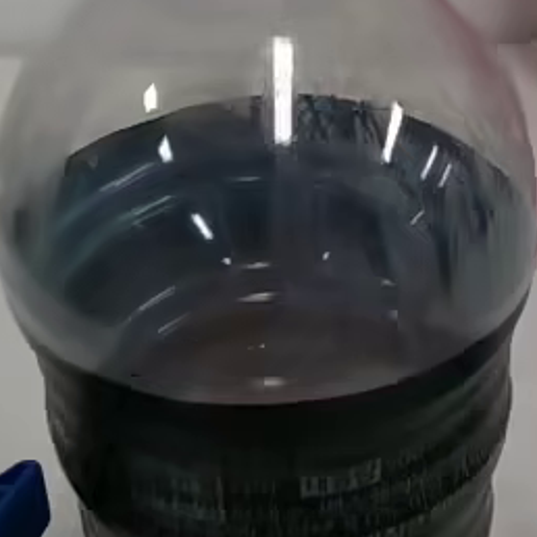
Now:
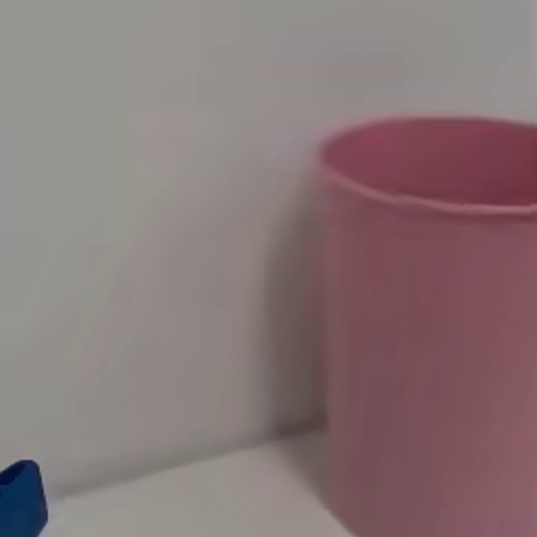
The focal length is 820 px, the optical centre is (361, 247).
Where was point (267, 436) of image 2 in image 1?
[500, 37]
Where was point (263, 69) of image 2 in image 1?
out of view
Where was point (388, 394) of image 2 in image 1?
out of view
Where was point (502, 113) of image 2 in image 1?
out of view
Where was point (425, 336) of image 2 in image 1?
out of view
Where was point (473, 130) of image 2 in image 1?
out of view
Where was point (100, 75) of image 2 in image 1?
out of view
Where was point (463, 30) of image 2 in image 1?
out of view
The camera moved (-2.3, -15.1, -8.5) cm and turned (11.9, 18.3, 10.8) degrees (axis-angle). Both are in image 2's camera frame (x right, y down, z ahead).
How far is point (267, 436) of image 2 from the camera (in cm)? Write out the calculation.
In image 1: (500, 37)
Lens distortion: small
Corrected for the turn = (500, 37) rotated by (-11.9, -18.3, -10.8) degrees = (211, 215)
Shift in y = 215 - 436 = -221 px
Pixels from centre = 215 - 247 = -32 px
Depth = (focal length * move down - pixels from centre * move ahead) / shift = (820 * (-15.1) - (-32) * (-8.5)) / (-221) = (-12382 - 272) / (-221) = -12654 / (-221) = 57.3 cm
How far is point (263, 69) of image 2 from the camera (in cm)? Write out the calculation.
In image 1: out of view, so can't triangulate
Estimated depth: about 47.2 cm
